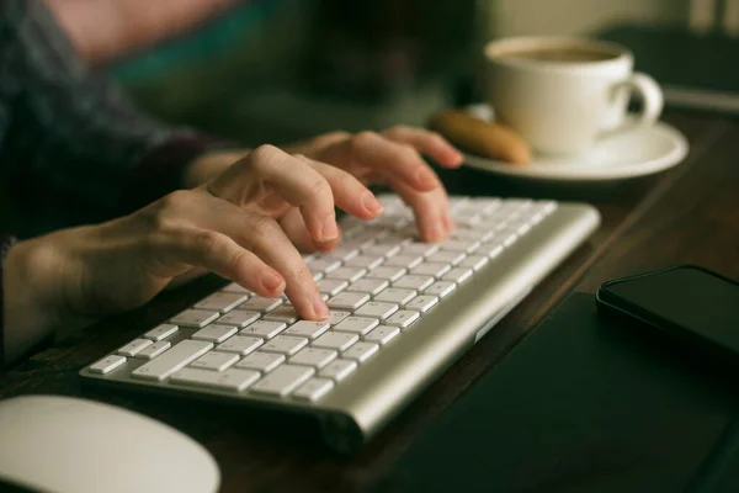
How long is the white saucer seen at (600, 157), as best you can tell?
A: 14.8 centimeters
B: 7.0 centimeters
A: 14.8 centimeters
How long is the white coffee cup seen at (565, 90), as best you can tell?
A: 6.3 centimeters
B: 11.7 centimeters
B: 11.7 centimeters
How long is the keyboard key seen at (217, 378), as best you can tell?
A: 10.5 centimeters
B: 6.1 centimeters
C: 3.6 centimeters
C: 3.6 centimeters
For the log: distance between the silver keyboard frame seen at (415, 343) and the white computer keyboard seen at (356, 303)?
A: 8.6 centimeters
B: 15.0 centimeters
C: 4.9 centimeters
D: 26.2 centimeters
C: 4.9 centimeters
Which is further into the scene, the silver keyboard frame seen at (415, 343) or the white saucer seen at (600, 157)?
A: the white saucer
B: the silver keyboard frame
A: the white saucer
